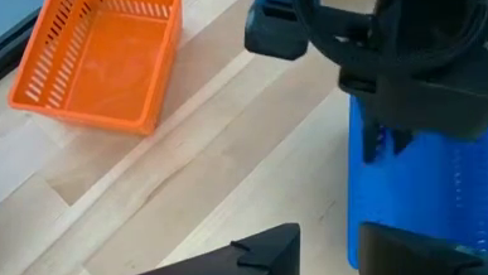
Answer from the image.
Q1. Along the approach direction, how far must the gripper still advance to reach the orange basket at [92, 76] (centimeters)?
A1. 30.6 cm

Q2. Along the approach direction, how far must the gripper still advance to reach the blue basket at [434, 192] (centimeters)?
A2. 24.3 cm

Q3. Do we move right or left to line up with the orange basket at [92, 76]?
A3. left

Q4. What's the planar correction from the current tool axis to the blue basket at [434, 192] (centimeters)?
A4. right: 12.0 cm, down: 8.2 cm

